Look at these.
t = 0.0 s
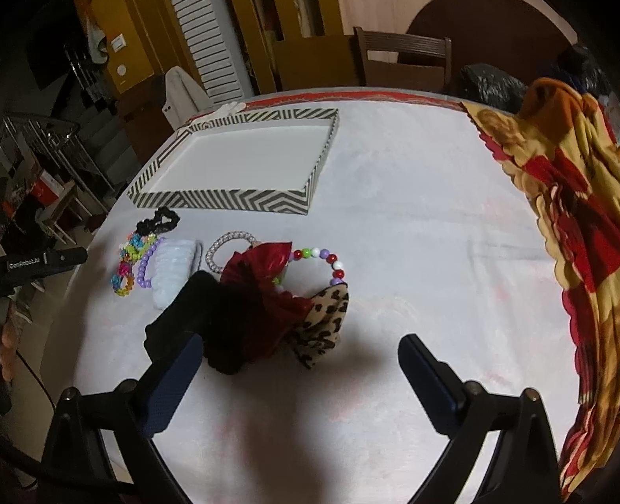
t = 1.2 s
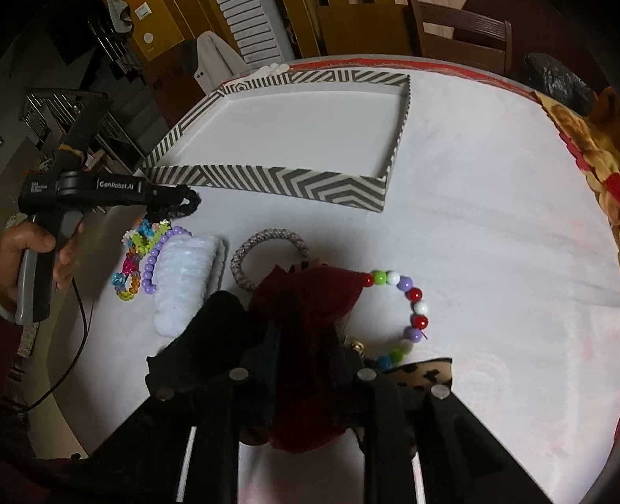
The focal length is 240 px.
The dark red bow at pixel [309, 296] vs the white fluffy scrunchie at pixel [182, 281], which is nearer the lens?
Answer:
The dark red bow
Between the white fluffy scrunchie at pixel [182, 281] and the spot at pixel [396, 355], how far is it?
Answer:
14.7 centimetres
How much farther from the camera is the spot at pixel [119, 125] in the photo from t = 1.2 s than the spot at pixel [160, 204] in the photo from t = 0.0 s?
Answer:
107.5 centimetres
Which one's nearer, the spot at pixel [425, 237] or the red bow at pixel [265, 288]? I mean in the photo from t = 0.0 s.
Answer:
The red bow at pixel [265, 288]
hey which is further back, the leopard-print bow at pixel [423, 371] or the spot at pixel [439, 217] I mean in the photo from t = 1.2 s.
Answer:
The spot at pixel [439, 217]
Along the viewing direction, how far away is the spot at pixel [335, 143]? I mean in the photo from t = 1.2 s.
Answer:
23.5 centimetres
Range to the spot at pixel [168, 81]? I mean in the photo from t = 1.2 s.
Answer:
75.8 centimetres
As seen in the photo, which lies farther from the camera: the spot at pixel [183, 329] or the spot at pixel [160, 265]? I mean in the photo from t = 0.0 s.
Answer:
The spot at pixel [160, 265]
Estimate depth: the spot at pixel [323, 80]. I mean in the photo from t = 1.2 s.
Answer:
29.6 centimetres
